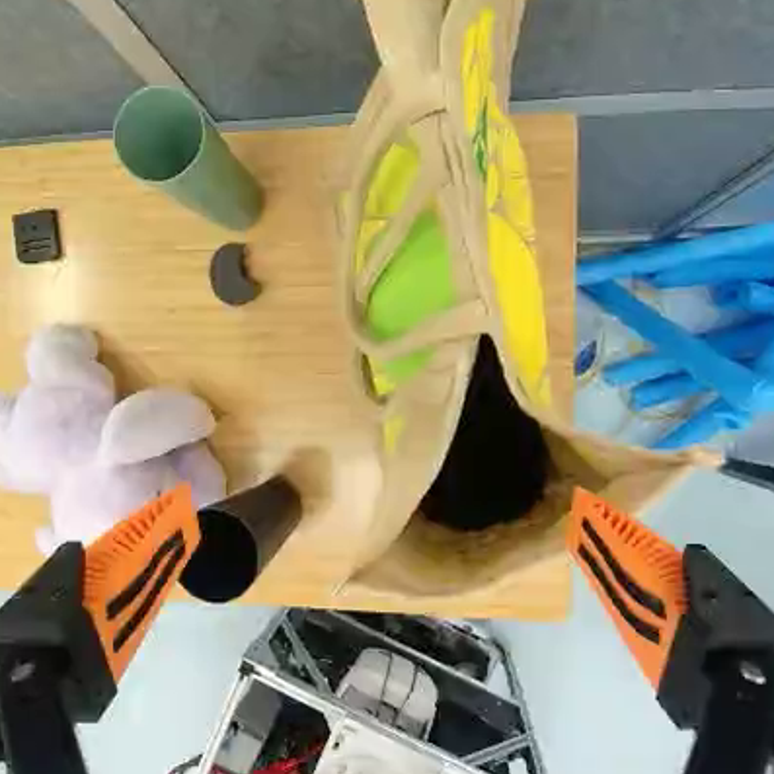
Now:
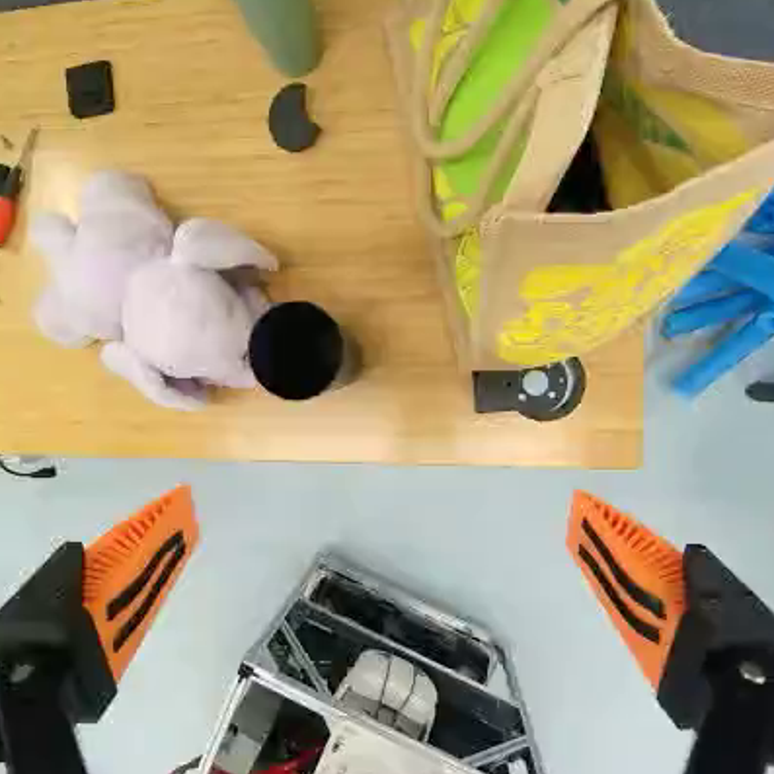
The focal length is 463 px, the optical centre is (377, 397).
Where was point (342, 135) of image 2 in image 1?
[281, 289]
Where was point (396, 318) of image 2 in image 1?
[335, 469]
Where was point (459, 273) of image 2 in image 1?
[387, 445]
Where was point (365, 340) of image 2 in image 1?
[305, 489]
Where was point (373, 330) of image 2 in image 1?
[312, 479]
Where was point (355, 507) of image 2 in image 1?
hidden
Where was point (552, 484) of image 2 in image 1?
hidden
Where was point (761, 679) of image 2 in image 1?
on the gripper
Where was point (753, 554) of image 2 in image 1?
hidden
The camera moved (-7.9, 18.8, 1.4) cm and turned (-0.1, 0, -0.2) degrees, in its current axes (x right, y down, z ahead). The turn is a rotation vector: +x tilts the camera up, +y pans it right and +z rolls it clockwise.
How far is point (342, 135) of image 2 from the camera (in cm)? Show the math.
Match in image 1: (281, 289)
Lens distortion: small
Corrected for the turn = (281, 289) rotated by (0.1, 0, 0.2) degrees = (281, 288)
Parallax in y = 288 - 135 = 153 px
Pixels from centre = 288 - 397 = -109 px
Depth = (focal length * move down - pixels from centre * move ahead) / parallax = (463 * 18.8 - (-109) * 1.4) / 153 = (8704.4 - (-152.6)) / 153 = 8857 / 153 = 57.9 cm
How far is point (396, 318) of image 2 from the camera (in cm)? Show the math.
Match in image 1: (335, 469)
Lens distortion: small
Corrected for the turn = (335, 469) rotated by (0.1, 0, 0.2) degrees = (335, 468)
Parallax in y = 468 - 318 = 150 px
Pixels from centre = 468 - 397 = 71 px
Depth = (focal length * move down - pixels from centre * move ahead) / parallax = (463 * 18.8 - 71 * 1.4) / 150 = (8704.4 - 99.4) / 150 = 8605 / 150 = 57.4 cm
